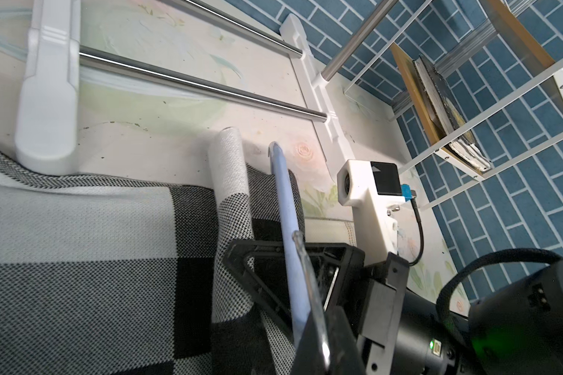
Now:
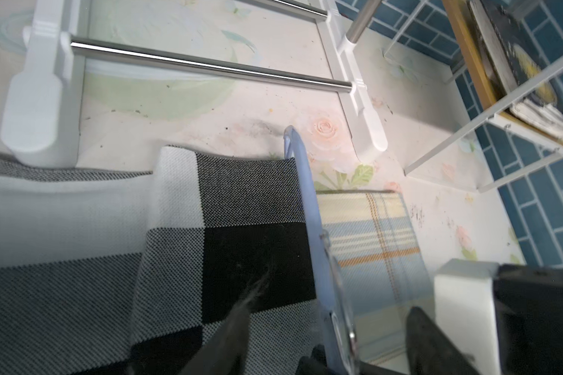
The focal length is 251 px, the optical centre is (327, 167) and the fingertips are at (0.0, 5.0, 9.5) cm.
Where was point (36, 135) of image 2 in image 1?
[55, 143]
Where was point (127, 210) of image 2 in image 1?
[136, 215]
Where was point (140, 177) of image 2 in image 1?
[154, 189]
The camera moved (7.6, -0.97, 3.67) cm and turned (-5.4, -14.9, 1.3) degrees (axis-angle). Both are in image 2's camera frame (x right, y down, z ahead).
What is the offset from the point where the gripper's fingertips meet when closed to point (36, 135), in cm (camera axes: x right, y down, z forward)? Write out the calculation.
Same point in image 1: (55, 143)
Lens distortion: small
Corrected for the turn = (55, 143) rotated by (5.4, 14.9, -1.3) degrees = (165, 130)
Disparity in x = 165 − 36 = 129 px
Pixels from centre = 165 − 327 = -162 px
Depth = (focal length × move right − pixels from centre × move ahead) ÷ disparity = (251 × 7.6 − (-162) × 3.67) ÷ 129 = (1907.6 − (-594.54)) ÷ 129 = 2502.14 ÷ 129 = 19.4 cm
Right of the camera = (x − centre x) × depth ÷ focal length = (36 − 327) × 19.4 ÷ 251 = -22.5 cm
Down from the camera = (y − centre y) × depth ÷ focal length = (135 − 167) × 19.4 ÷ 251 = -2.5 cm
Offset = (right, down, depth) − fingertips = (-22.5, -2.5, 19.4) − (0.0, 5.0, 9.5) = (-22.5, -7.5, 9.9) cm
Between the fingers? no
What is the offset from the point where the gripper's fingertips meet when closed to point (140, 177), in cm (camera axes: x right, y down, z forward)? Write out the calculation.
Same point in image 1: (154, 189)
Lens distortion: small
Corrected for the turn = (154, 189) rotated by (5.4, 14.9, -1.3) degrees = (238, 167)
Disparity in x = 238 − 140 = 98 px
Pixels from centre = 238 − 327 = -89 px
Depth = (focal length × move right − pixels from centre × move ahead) ÷ disparity = (251 × 7.6 − (-89) × 3.67) ÷ 98 = (1907.6 − (-326.63)) ÷ 98 = 2234.23 ÷ 98 = 22.8 cm
Right of the camera = (x − centre x) × depth ÷ focal length = (140 − 327) × 22.8 ÷ 251 = -17.0 cm
Down from the camera = (y − centre y) × depth ÷ focal length = (177 − 167) × 22.8 ÷ 251 = 0.9 cm
Offset = (right, down, depth) − fingertips = (-17.0, 0.9, 22.8) − (0.0, 5.0, 9.5) = (-17.0, -4.1, 13.3) cm
Between the fingers? no
